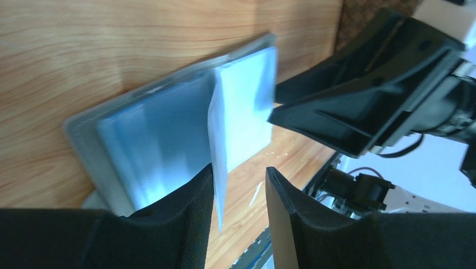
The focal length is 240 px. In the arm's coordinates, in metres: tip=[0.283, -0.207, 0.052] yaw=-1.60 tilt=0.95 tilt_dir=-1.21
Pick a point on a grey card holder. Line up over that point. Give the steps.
Grey card holder: pixel (121, 163)
Spot straight below the gripper: (195, 143)
Error right in the image ≈ -0.052 m
Error up in the image ≈ 0.014 m (measured in the arm's xy plane; from this camera angle, the point appears below the landing spot)
Image right, in the arm's axes = (cos(yaw), sin(yaw)) = (cos(-1.60), sin(-1.60)) = (-0.029, -1.000)
Image up, in the arm's axes = (-sin(yaw), cos(yaw)) = (1.000, -0.029)
Move = error right · image right + error up · image up = -0.052 · (-0.029, -1.000) + 0.014 · (1.000, -0.029) = (0.016, 0.052) m
Target = tip + move = (0.283, -0.207) + (0.016, 0.052) = (0.299, -0.155) m
Length of the move = √(0.016² + 0.052²) = 0.054 m
Lined up before the move (within 0.02 m)? 0.054 ≥ 0.02, so no
